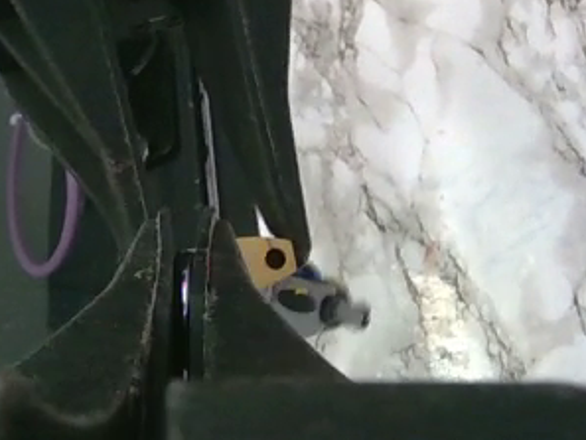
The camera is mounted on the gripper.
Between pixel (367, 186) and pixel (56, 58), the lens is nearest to pixel (56, 58).
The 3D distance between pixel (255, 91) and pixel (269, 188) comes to 23 mm.
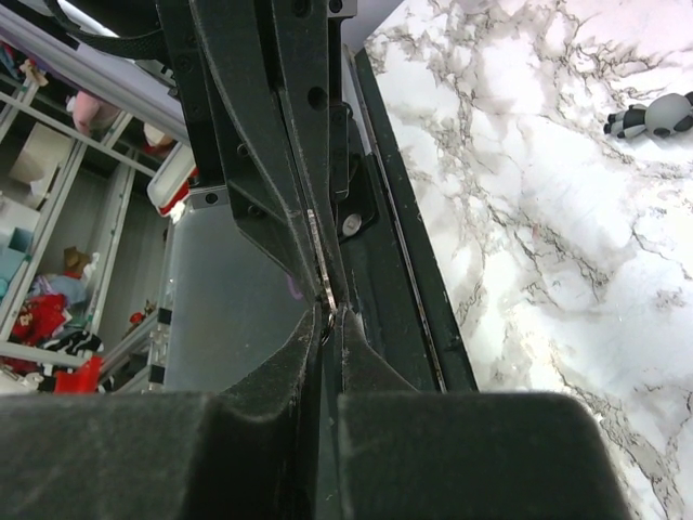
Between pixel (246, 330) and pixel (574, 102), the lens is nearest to pixel (574, 102).
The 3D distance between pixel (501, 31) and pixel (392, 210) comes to 226 mm.
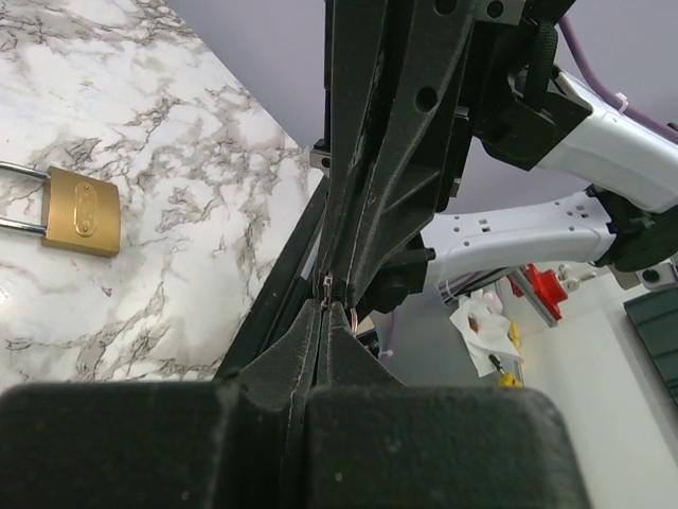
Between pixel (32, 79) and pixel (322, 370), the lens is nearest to pixel (322, 370).
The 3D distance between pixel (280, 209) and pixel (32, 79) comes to 278 mm.
